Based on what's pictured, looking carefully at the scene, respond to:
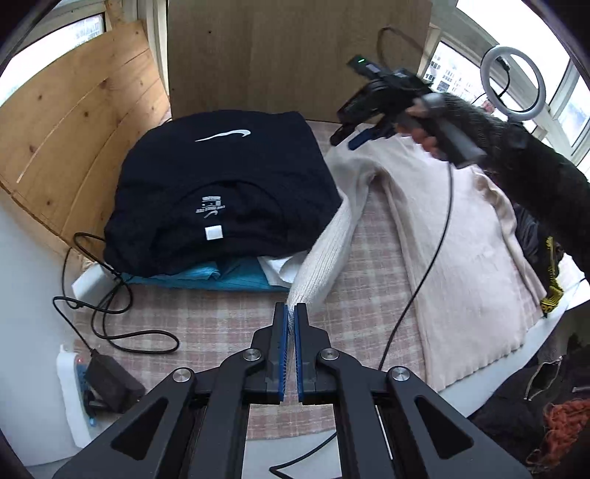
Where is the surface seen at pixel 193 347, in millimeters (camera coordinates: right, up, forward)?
(-106, -106, 212)

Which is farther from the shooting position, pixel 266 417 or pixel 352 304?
pixel 352 304

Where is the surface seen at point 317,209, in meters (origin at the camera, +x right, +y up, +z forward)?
(0.027, 0.042, 0.240)

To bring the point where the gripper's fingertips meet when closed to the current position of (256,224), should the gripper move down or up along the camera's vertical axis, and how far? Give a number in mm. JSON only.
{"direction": "up", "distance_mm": 61}

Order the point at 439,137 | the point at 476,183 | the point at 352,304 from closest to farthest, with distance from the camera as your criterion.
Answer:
the point at 439,137, the point at 352,304, the point at 476,183

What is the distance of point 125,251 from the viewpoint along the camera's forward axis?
8.25 inches

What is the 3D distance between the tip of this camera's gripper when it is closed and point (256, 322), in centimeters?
12.0

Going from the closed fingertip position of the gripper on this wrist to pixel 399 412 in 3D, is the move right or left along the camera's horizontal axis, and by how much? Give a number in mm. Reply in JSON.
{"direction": "right", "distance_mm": 32}

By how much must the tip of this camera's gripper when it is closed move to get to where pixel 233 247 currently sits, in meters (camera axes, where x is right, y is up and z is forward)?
(-0.061, 0.036, 0.099)

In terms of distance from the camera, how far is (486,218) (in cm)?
39.0

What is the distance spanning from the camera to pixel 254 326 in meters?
0.233

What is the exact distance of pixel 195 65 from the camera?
324mm

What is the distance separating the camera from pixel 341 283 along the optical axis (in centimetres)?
26.8

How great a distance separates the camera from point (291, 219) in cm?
23.4

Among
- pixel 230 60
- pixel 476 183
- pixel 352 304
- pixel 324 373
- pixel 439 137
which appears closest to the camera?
pixel 324 373

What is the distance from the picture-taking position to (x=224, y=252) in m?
0.229

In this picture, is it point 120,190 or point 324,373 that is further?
point 120,190

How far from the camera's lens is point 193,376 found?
0.204 feet

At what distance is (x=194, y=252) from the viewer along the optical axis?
22.4 centimetres

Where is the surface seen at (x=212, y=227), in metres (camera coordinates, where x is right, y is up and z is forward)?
(-0.080, 0.022, 0.220)

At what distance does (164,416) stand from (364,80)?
23.37 inches

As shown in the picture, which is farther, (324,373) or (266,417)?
(266,417)

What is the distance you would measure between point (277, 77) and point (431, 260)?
47.5 cm

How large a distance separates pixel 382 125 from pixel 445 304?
0.878 ft

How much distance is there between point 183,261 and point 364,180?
30.5 cm

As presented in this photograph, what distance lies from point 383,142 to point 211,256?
1.429 ft

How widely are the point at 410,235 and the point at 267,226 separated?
226 mm
